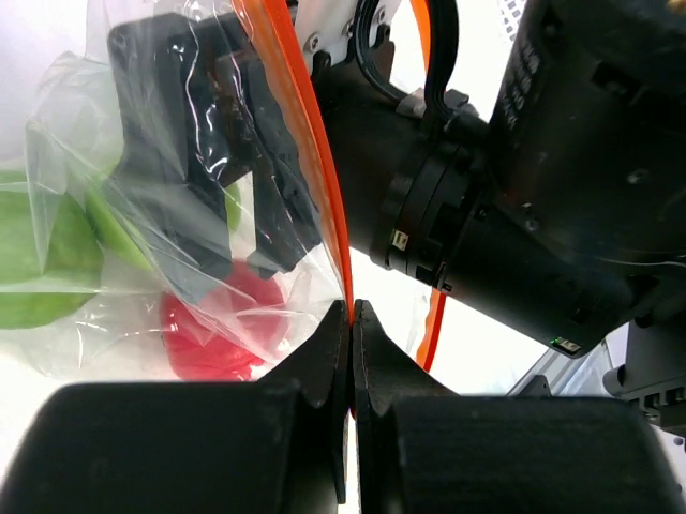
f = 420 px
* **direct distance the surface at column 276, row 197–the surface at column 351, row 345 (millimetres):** 59
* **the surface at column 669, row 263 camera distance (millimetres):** 97
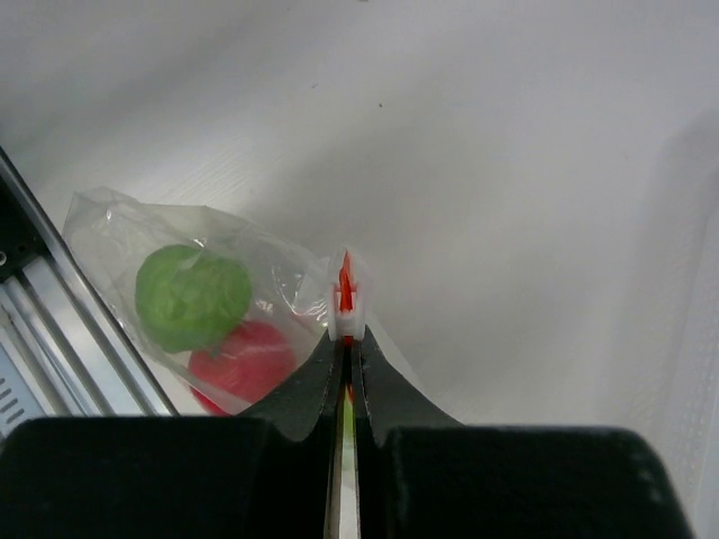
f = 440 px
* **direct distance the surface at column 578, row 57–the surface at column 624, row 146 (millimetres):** 96
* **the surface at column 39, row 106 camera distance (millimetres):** 423
